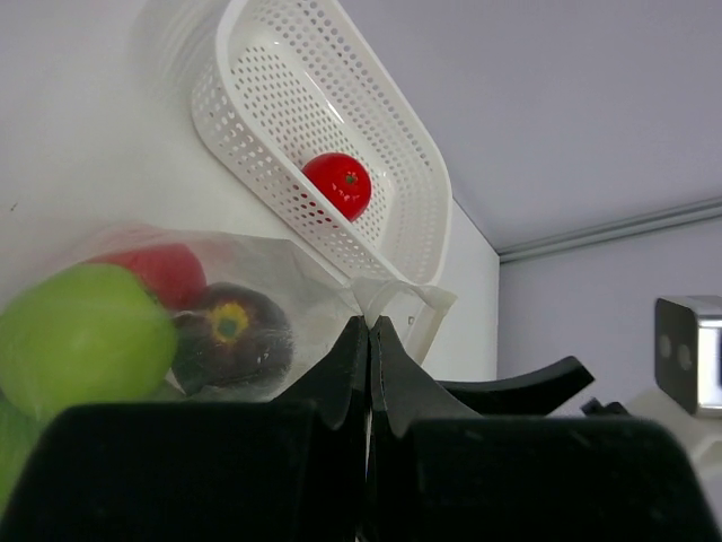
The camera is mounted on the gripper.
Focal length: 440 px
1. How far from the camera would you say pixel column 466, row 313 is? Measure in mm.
780 mm.
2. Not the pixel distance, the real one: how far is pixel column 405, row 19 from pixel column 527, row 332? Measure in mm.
607 mm.
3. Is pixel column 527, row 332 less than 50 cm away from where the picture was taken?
No.
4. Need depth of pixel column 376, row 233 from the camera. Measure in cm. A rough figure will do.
60 cm.
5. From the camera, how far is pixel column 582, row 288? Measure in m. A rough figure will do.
0.85 m.
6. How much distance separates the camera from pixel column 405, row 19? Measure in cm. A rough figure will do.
58 cm.
